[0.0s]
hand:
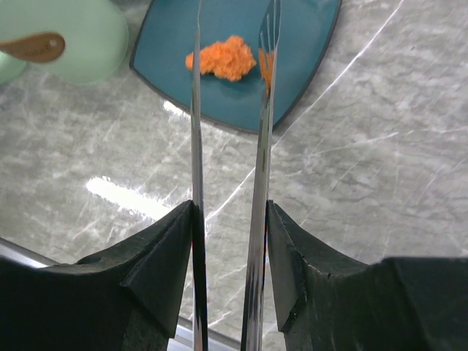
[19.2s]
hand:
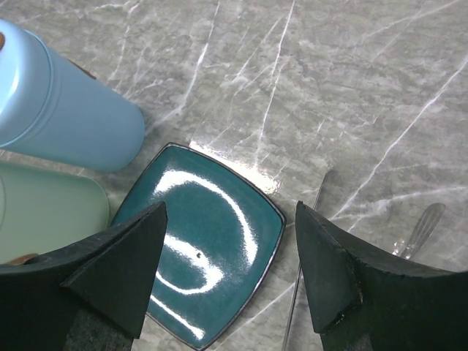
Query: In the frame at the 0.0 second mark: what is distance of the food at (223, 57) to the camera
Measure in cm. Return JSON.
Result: {"estimate_cm": 27.6}
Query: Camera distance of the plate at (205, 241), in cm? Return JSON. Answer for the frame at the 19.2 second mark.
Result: {"estimate_cm": 31.8}
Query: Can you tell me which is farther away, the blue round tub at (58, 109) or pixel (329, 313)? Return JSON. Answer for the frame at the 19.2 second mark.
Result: {"estimate": "blue round tub at (58, 109)"}
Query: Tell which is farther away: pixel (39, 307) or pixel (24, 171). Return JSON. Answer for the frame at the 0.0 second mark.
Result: {"estimate": "pixel (24, 171)"}
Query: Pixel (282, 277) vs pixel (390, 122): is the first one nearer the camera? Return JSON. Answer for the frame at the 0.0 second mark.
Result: {"estimate": true}
